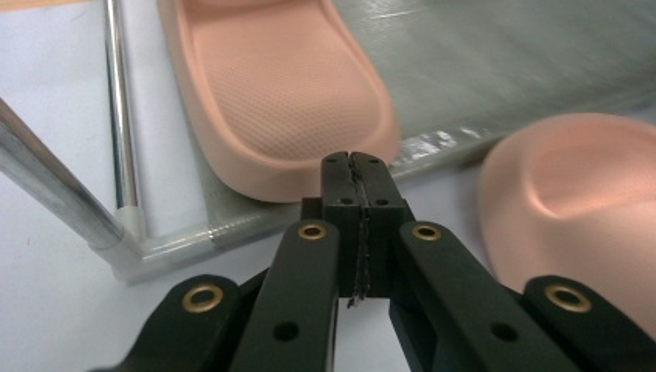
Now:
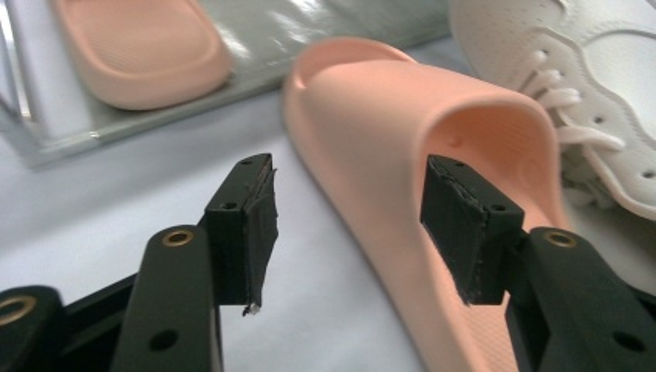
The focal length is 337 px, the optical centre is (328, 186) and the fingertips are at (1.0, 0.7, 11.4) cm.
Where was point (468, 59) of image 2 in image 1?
out of view
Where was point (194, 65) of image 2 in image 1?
[362, 149]
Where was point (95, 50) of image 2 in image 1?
[224, 110]
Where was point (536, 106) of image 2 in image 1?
out of view
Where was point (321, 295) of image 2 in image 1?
out of view
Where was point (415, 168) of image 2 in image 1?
out of view
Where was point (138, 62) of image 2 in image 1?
[286, 140]
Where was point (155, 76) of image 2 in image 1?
[309, 164]
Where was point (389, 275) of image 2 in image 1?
out of view
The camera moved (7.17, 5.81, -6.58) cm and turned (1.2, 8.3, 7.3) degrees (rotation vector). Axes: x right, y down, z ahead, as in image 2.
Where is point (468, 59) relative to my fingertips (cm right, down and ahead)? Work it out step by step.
In image 1: out of view, so can't triangulate
Estimated depth ≈ 23.9 cm
Right of the camera = (x − centre x) × depth ÷ focal length = (468 − 328) × 23.9 ÷ 337 = 9.9 cm
Down from the camera = (y − centre y) × depth ÷ focal length = (59 − 186) × 23.9 ÷ 337 = -9.0 cm
From the fingertips = (right, down, depth) − fingertips = (9.9, -9.0, 23.9) − (1.0, 0.7, 11.4) = (8.9, -9.7, 12.5) cm
Would the fingertips close on that exact spot? no
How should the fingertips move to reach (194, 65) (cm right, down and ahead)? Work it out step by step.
In image 1: (362, 149)
Lens distortion: small
Corrected for the turn = (362, 149) rotated by (-1.2, -8.3, -7.3) degrees = (309, 155)
Parallax in x = 309 − 194 = 115 px
Pixels from centre = 309 − 328 = -19 px
Depth = (focal length × move right − pixels from centre × move ahead) ÷ parallax = (337 × 7.17 − (-19) × (-6.58)) ÷ 115 = (2416.29 − 125.02) ÷ 115 = 2291.27 ÷ 115 = 19.9 cm
Right of the camera = (x − centre x) × depth ÷ focal length = (194 − 328) × 19.9 ÷ 337 = -7.9 cm
Down from the camera = (y − centre y) × depth ÷ focal length = (65 − 186) × 19.9 ÷ 337 = -7.1 cm
From the fingertips = (right, down, depth) − fingertips = (-7.9, -7.1, 19.9) − (1.0, 0.7, 11.4) = (-8.9, -7.8, 8.5) cm
Would the fingertips close on that exact spot? no
